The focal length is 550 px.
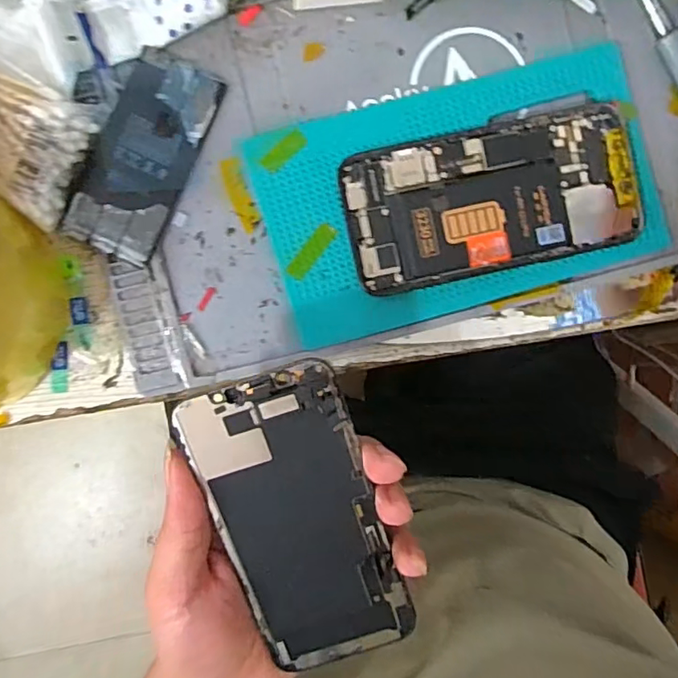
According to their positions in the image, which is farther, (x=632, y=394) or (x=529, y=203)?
(x=632, y=394)

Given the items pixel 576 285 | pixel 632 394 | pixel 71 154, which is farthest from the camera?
pixel 632 394

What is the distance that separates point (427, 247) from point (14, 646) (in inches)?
45.90

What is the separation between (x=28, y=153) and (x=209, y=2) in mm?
111

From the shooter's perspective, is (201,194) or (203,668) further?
(201,194)

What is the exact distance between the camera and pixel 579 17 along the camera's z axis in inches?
11.37

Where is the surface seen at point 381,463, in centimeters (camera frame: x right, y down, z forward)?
(1.7, 5.1, 22.6)

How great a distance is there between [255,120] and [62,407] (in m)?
0.18

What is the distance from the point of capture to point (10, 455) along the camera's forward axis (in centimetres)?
100.2

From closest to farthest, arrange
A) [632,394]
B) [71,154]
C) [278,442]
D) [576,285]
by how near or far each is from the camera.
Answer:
1. [278,442]
2. [71,154]
3. [576,285]
4. [632,394]

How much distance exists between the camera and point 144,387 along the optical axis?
284 millimetres

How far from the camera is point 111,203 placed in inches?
10.51

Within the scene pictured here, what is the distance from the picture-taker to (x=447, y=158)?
27.7cm

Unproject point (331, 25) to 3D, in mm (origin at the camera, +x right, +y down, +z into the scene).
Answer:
(-4, -160, 279)

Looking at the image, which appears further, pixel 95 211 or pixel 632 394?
pixel 632 394

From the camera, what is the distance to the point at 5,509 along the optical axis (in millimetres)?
1010

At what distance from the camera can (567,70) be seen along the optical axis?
0.940 feet

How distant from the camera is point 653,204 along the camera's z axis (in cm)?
28.9

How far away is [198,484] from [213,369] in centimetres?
7.2

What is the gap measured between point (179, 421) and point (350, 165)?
0.489 ft

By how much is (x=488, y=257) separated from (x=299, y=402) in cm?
12.7

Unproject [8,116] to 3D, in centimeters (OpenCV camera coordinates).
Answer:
(-15.1, -10.2, 24.8)

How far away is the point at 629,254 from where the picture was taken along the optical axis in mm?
289
